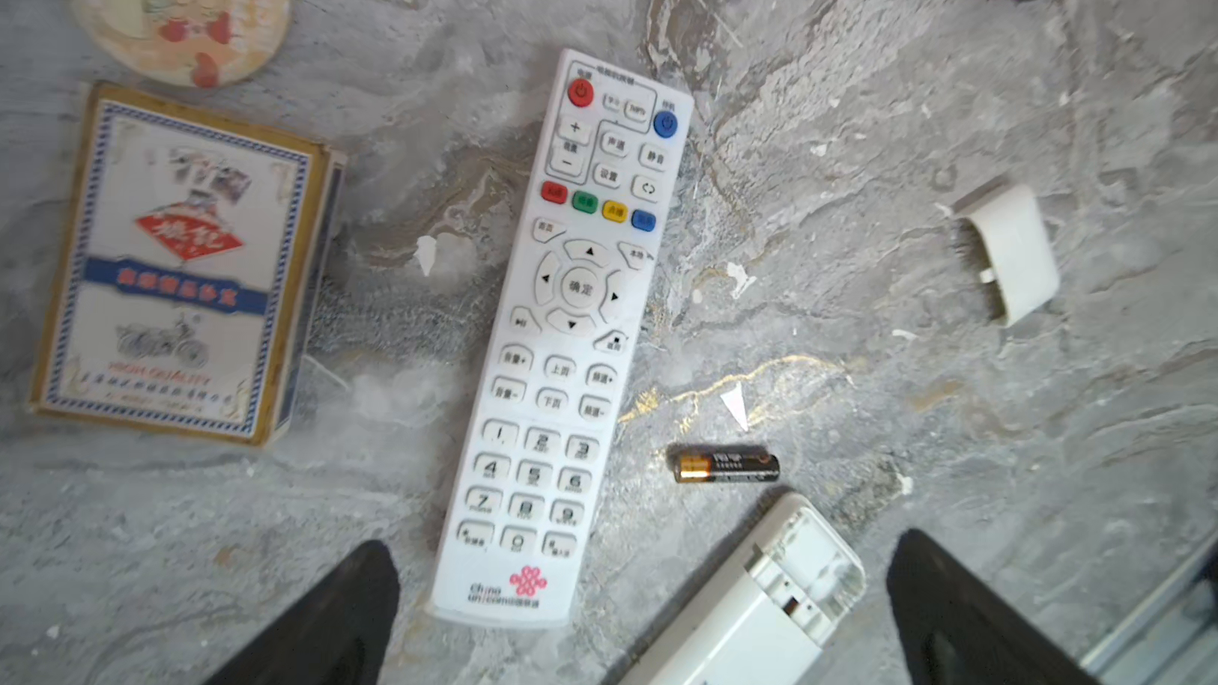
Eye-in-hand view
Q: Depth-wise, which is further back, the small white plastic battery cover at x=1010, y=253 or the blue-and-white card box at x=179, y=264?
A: small white plastic battery cover
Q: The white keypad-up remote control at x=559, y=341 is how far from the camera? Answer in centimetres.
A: 17.1
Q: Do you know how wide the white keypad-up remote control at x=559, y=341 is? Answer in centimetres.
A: 4.8
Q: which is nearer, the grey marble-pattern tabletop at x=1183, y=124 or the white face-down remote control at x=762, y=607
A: white face-down remote control
